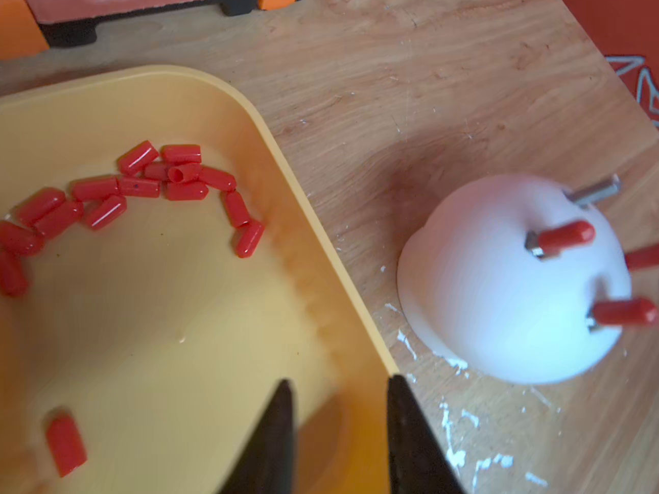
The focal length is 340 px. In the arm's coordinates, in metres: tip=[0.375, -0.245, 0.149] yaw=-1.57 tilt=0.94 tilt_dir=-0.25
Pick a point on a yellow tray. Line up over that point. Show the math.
Yellow tray: at (155, 333)
Where the gripper would land: (267, 378)
Error right in the image ≈ -0.066 m
Error up in the image ≈ 0.022 m
Image right, in the arm's axes = (cos(yaw), sin(yaw)) = (cos(-1.57), sin(-1.57)) = (0.001, -1.000)
Image up, in the arm's axes = (-sin(yaw), cos(yaw)) = (1.000, 0.001)
Move = error right × image right + error up × image up = -0.066 × (0.001, -1.000) + 0.022 × (1.000, 0.001) = (0.022, 0.066) m
New position = tip + move = (0.375, -0.245) + (0.022, 0.066) = (0.397, -0.179) m
Length of the move = √(0.022² + 0.066²) = 0.070 m
Already lined up (within 0.02 m)? 0.070 ≥ 0.02, so no
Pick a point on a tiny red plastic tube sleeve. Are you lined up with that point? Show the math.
Tiny red plastic tube sleeve: at (5, 235)
Where the gripper would land: (267, 378)
Error right in the image ≈ -0.147 m
Error up in the image ≈ 0.066 m
Image right, in the arm's axes = (cos(yaw), sin(yaw)) = (cos(-1.57), sin(-1.57)) = (0.001, -1.000)
Image up, in the arm's axes = (-sin(yaw), cos(yaw)) = (1.000, 0.001)
Move = error right × image right + error up × image up = -0.147 × (0.001, -1.000) + 0.066 × (1.000, 0.001) = (0.066, 0.147) m
New position = tip + move = (0.375, -0.245) + (0.066, 0.147) = (0.441, -0.098) m
Length of the move = √(0.066² + 0.147²) = 0.161 m
Lined up (within 0.02 m)? 0.161 ≥ 0.02, so no
